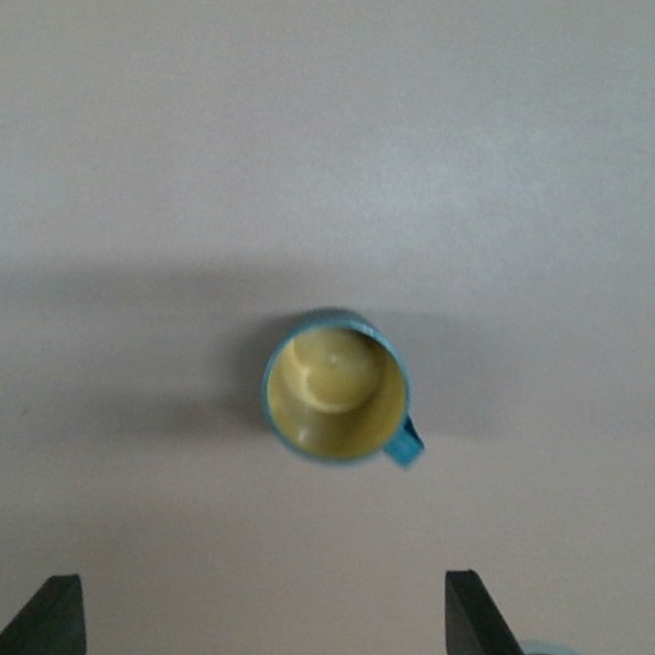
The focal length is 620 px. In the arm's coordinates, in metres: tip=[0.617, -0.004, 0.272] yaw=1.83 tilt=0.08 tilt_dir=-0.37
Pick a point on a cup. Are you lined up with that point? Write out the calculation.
Cup: at (337, 382)
Spot straight below the gripper: (306, 372)
Offset right in the image ≈ 0.022 m
Offset up in the image ≈ -0.008 m
Image right, in the arm's axes = (cos(yaw), sin(yaw)) = (cos(1.83), sin(1.83)) = (-0.256, 0.967)
Image up, in the arm's axes = (-sin(yaw), cos(yaw)) = (-0.967, -0.256)
Move = offset right × image right + offset up × image up = 0.022 × (-0.256, 0.967) + (-0.008) × (-0.967, -0.256) = (0.002, 0.023) m
Goal = tip + move = (0.617, -0.004) + (0.002, 0.023) = (0.619, 0.019) m
Distance to move = √(0.002² + 0.023²) = 0.023 m
Lined up (within 0.02 m)? 0.023 ≥ 0.02, so no
